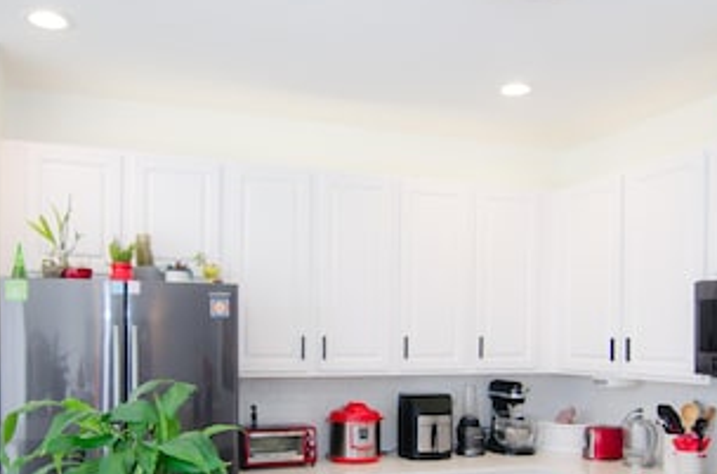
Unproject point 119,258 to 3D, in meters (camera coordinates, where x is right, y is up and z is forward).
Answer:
(-1.01, -0.10, 3.10)

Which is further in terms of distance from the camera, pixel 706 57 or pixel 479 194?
pixel 479 194

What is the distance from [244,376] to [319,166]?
1.27 metres

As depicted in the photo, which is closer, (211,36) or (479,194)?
(211,36)

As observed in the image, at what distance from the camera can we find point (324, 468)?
3602 millimetres

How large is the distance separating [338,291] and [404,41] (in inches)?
51.2

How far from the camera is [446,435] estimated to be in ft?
12.6

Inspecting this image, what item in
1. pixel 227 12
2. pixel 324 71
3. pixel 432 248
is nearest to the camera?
pixel 227 12

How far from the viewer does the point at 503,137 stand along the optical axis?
14.5 ft

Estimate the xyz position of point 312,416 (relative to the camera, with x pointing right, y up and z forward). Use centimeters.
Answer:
(-25, -98, 393)

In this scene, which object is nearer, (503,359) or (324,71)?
(324,71)

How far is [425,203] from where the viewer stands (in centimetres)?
397

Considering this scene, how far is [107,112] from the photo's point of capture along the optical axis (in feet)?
12.3

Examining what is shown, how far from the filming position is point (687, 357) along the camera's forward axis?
322cm

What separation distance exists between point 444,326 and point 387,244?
0.55 m

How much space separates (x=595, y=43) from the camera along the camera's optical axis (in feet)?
9.86

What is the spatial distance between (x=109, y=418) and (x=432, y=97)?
2.75 meters

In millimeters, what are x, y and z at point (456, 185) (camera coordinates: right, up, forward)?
(534, 270, 4055)

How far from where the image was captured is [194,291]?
119 inches

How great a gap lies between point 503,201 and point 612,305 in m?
0.85

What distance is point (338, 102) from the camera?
3751 mm

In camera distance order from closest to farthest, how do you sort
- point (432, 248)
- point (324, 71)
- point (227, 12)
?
point (227, 12)
point (324, 71)
point (432, 248)

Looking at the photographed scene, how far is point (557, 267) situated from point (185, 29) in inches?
92.3
